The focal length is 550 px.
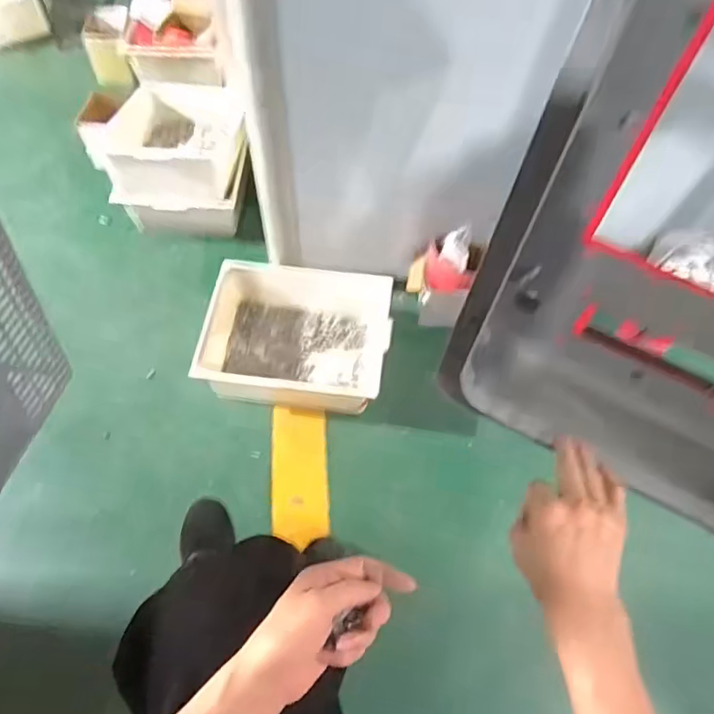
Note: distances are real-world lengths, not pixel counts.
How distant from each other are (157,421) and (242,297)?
0.316 m

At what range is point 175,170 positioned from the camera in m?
1.257

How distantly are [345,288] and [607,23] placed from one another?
90.6 centimetres

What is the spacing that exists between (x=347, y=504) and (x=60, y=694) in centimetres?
74.3

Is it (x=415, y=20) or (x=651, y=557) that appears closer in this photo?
(x=415, y=20)

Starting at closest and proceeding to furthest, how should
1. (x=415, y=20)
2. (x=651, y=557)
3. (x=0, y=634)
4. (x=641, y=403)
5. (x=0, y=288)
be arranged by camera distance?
(x=0, y=288) → (x=641, y=403) → (x=415, y=20) → (x=0, y=634) → (x=651, y=557)

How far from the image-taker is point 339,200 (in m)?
1.097

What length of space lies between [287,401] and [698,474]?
741mm

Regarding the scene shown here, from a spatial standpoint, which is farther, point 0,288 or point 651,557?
point 651,557

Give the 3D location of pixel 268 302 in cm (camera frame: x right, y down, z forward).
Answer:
(-19.8, -11.1, 124.3)

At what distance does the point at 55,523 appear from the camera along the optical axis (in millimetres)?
1052

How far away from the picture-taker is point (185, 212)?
1.312 metres

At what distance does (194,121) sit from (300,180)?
0.556 m

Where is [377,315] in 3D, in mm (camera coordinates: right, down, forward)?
(42, -80, 1208)

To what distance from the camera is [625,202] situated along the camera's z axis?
1.215m

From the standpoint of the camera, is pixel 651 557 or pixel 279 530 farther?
pixel 651 557

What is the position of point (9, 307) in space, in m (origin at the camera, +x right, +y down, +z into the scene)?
(-0.312, -0.041, 0.502)

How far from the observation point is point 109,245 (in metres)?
1.442

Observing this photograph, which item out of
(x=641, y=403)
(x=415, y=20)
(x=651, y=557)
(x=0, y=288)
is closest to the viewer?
(x=0, y=288)

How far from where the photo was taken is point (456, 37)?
36.73 inches

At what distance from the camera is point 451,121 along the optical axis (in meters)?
1.000

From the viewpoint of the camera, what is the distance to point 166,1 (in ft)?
5.748

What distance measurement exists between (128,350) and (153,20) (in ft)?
3.459
